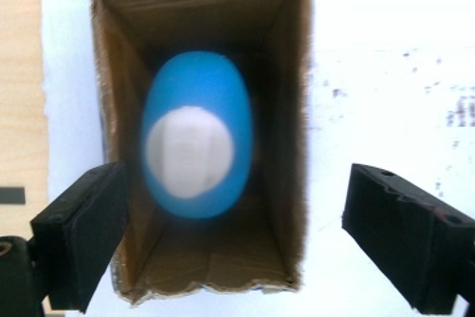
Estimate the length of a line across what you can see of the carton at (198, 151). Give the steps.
Physical span ≈ 9.4 cm
Edge pixels: (108, 151), (302, 151)
Span in pixels = 302 − 108 = 194 px
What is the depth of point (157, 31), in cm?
18.6
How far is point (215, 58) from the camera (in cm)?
14.0
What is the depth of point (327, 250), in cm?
30.6
